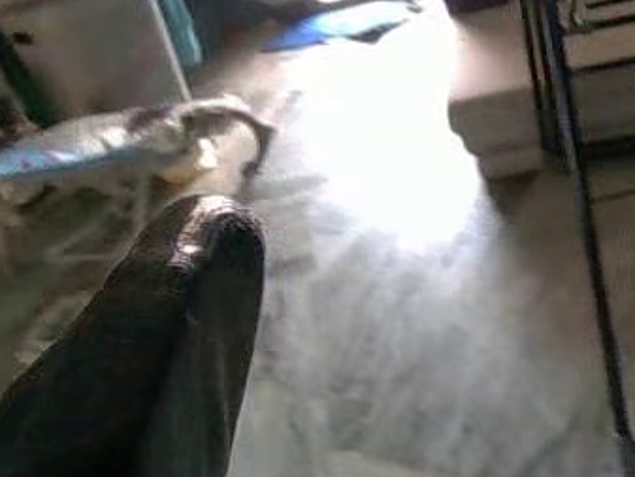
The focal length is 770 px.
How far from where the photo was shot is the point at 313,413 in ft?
3.88

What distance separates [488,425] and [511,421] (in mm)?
32

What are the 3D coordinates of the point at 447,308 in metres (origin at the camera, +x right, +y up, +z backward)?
(0.221, -0.118, -1.284)

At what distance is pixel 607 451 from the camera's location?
3.114 ft

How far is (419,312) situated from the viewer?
1299mm

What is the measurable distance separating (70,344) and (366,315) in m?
1.28

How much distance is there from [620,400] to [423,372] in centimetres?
35.4

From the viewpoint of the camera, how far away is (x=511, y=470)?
97.9 centimetres

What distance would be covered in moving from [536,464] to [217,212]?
3.181 feet

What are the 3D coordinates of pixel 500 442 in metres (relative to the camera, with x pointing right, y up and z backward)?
(0.247, -0.274, -1.021)

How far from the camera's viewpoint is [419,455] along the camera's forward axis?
3.445 feet

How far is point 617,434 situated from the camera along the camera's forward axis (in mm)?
945

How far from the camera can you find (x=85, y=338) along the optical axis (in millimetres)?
70

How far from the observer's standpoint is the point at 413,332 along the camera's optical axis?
4.136 ft

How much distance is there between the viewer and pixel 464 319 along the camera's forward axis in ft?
4.09

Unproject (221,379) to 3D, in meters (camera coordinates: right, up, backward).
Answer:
(-0.010, -0.015, -0.084)
